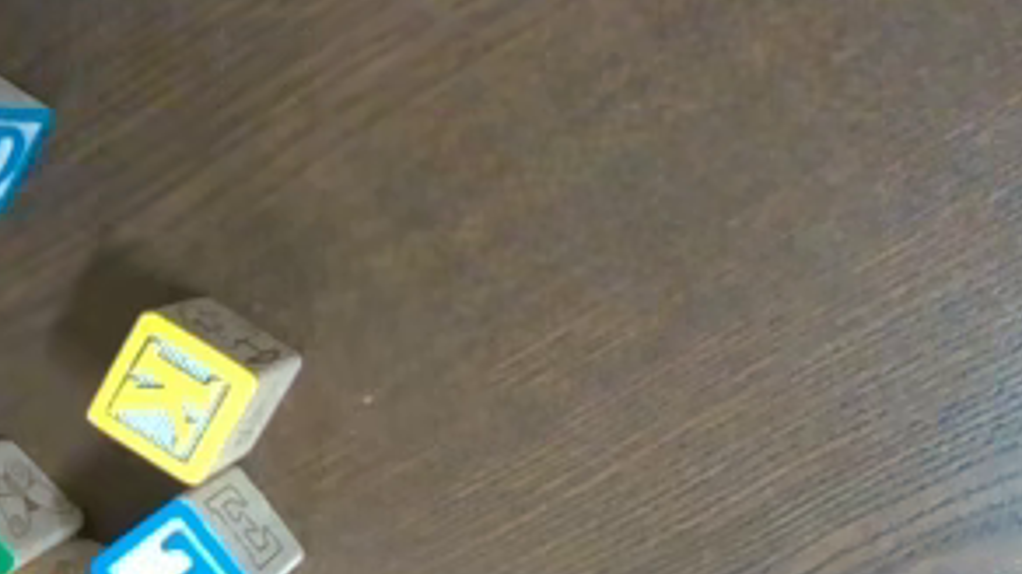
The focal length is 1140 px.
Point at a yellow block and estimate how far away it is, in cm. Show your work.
Position in the image: (173, 400)
Edges: (116, 364), (230, 432)
Apparent span = √((230 − 116)² + (432 − 364)²) = 133 px
True span ≈ 3.0 cm
Depth = focal length × true span / apparent span = 1140 × 3.0 / 133 = 25.7 cm
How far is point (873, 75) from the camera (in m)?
0.270
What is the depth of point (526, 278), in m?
0.279
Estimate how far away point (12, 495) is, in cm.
27.5
